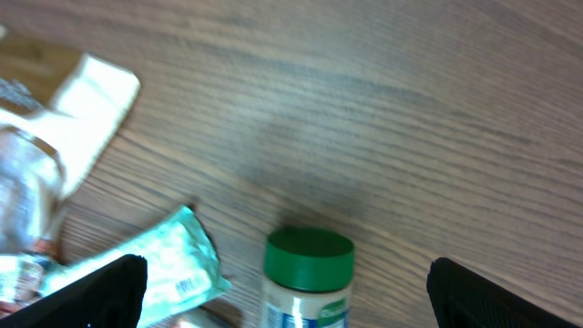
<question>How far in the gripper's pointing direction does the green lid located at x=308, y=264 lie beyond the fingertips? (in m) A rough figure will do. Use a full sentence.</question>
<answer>Ignoring sideways offset, the green lid located at x=308, y=264 is ahead of the fingertips along the gripper's pointing direction by 0.07 meters.</answer>
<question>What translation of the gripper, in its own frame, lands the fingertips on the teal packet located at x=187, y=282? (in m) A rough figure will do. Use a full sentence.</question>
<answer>You'd move 0.08 meters to the left, 0.11 meters down and 0.10 meters forward.</answer>
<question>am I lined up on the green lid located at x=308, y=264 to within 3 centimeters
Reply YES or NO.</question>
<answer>NO</answer>
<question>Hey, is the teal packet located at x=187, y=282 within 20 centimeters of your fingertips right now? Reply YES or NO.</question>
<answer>YES</answer>
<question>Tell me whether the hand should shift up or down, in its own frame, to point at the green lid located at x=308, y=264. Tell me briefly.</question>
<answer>Move down.</answer>
